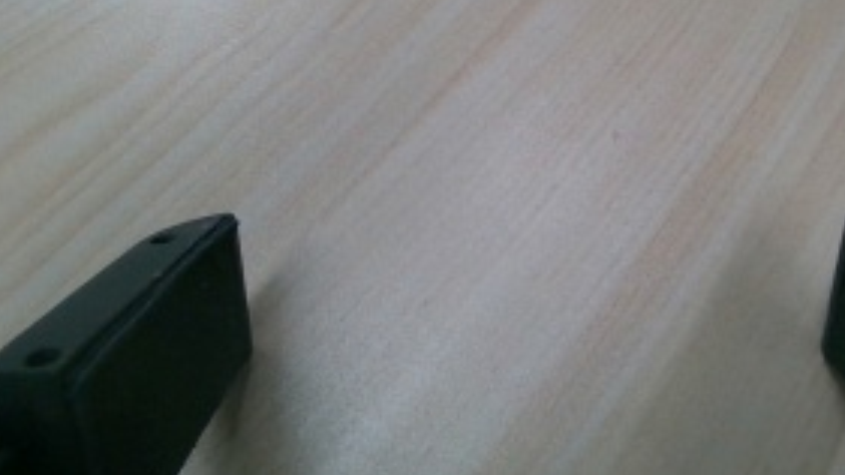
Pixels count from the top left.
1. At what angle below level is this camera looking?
65 deg
